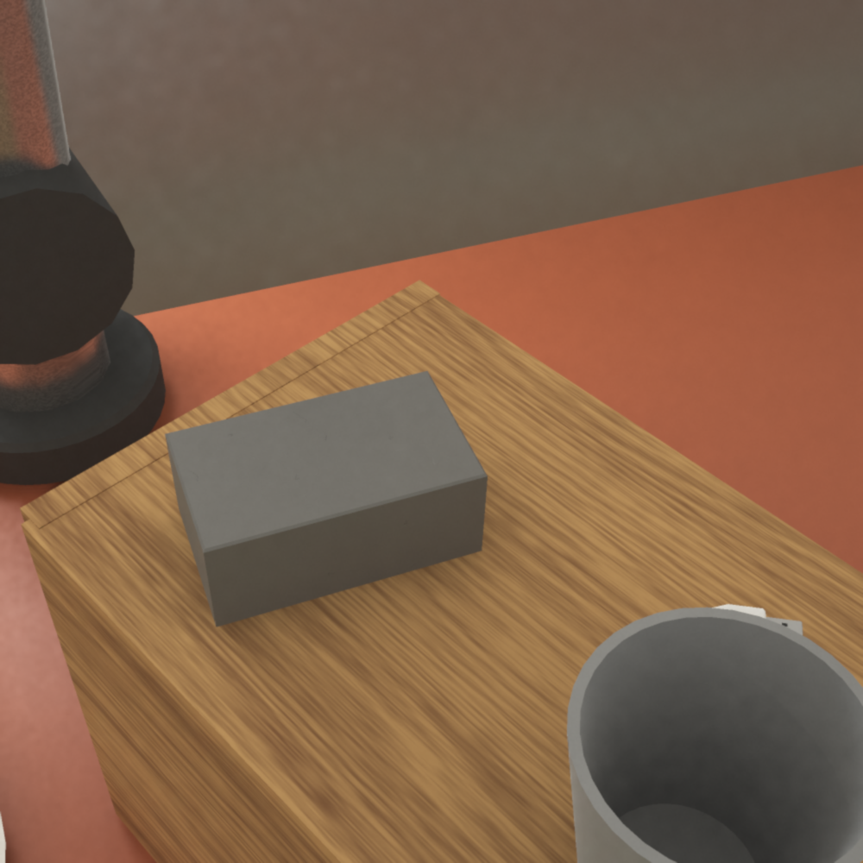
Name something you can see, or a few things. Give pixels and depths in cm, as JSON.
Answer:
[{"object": "box", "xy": [326, 494], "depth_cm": 38.6}]

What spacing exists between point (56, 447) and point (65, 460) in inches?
0.45

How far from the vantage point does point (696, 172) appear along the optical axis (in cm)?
111.2

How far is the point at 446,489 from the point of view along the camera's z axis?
0.391 meters

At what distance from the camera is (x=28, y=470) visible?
707 mm

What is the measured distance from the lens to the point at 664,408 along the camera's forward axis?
780 millimetres

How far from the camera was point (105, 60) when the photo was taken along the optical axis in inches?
33.13

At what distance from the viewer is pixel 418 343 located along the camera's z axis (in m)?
0.500

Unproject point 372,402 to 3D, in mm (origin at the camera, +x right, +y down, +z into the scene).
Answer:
(-20, -10, 417)

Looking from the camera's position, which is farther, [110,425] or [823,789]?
[110,425]

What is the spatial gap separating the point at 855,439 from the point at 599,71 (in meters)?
0.403

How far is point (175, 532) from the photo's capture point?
425mm

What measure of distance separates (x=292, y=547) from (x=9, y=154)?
32.6cm

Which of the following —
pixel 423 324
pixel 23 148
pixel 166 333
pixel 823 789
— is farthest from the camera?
pixel 166 333

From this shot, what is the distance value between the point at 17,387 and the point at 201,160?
29.2cm

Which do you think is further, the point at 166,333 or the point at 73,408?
the point at 166,333

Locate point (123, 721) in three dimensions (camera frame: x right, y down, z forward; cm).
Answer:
(-11.7, 11.0, 46.0)

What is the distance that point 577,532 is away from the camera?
429 millimetres
